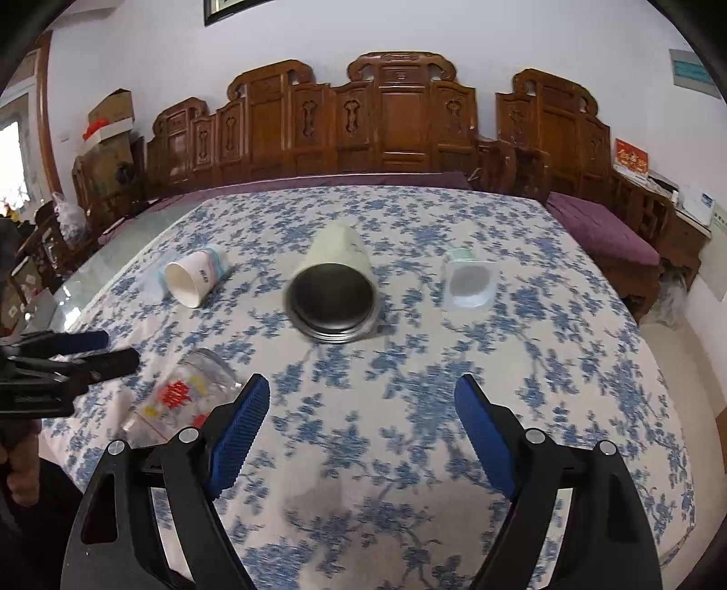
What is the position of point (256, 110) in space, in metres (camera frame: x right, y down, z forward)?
(-0.566, -1.050, 1.157)

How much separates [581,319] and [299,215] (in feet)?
1.758

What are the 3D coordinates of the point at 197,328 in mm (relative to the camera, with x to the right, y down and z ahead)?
(-206, 28, 309)

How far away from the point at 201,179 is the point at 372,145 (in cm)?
104.5

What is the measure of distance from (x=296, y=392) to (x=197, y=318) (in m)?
0.190

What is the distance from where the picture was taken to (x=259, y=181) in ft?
4.246

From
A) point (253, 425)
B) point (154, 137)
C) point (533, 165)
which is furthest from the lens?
point (154, 137)

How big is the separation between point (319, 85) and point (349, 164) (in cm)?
47.3

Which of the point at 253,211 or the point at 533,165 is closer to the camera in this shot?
the point at 253,211

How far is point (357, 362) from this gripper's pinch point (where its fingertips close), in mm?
135

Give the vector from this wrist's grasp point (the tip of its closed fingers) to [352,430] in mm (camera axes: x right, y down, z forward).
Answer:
(-8, 63, 79)

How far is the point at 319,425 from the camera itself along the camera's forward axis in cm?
21.4

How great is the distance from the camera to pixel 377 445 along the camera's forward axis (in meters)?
0.198

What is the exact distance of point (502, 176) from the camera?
67.5 centimetres

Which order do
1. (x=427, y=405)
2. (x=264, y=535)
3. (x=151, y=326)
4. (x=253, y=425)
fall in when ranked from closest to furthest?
(x=253, y=425) < (x=264, y=535) < (x=427, y=405) < (x=151, y=326)

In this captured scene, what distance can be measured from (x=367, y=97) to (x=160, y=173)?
146.7 cm

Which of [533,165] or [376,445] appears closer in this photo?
[376,445]

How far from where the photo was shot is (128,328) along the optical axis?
0.313 meters

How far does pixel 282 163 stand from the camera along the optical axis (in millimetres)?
1270

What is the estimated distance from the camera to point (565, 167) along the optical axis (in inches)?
38.85

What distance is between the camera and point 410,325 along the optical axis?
296 millimetres

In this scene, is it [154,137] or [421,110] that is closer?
[421,110]

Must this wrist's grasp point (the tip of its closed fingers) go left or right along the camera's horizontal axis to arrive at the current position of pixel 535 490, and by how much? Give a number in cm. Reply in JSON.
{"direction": "right", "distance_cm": 4.5}

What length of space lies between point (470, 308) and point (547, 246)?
267 mm

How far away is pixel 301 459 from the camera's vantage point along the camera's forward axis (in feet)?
0.624

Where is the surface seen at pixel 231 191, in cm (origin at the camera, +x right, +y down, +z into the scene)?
(-65.6, -57.5, 121.3)

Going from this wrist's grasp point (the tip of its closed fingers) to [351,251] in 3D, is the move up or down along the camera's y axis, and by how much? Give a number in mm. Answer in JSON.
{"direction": "up", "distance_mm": 89}
